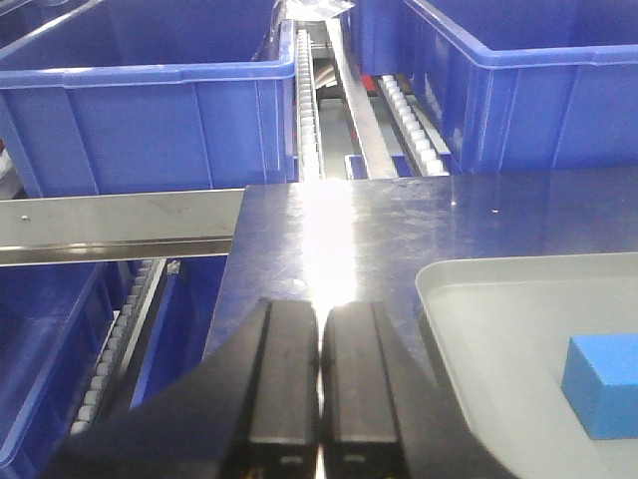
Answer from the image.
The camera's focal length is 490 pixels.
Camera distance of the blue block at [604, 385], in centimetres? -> Maybe 21.0 centimetres.
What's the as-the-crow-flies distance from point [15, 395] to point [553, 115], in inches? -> Estimated: 42.7 inches.
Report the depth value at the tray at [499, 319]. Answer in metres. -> 0.338 metres or so.
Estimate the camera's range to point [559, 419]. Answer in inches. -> It's 10.4 inches away.
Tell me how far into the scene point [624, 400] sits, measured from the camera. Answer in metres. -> Estimated at 0.213 metres.
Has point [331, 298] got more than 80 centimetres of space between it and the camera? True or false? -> False.
